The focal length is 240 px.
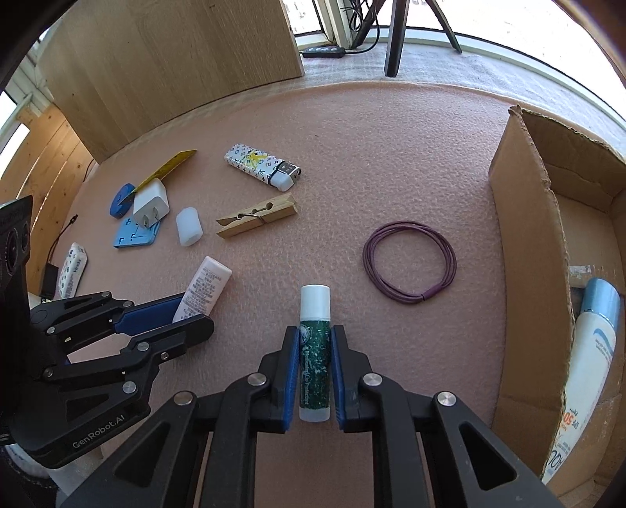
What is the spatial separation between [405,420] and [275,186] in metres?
0.160

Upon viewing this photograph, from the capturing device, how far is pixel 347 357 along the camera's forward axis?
0.093 meters

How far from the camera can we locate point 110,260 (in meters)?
0.210

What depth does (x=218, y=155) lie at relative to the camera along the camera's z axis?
0.209 m

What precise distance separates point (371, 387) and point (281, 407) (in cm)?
3.1

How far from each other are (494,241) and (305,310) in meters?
0.122

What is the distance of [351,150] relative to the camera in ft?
0.549

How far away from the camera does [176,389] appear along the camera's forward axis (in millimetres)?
139

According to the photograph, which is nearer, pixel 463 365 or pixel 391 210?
pixel 463 365

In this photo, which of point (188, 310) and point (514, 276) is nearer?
point (514, 276)

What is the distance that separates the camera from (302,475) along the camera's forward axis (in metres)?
0.103

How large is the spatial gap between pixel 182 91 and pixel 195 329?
0.360m

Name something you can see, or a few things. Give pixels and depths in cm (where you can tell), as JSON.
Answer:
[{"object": "sunscreen tube", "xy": [591, 352]}, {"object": "cardboard box", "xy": [524, 250]}, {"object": "green lip balm", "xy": [314, 352], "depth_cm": 10.9}]

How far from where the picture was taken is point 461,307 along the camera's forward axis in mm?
114

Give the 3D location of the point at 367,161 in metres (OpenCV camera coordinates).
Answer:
(0.039, -0.080, 0.160)

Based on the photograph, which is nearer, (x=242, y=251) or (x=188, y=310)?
(x=188, y=310)

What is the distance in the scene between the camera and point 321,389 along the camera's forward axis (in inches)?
4.10

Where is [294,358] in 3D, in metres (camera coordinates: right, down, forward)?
(-0.008, 0.036, 0.095)
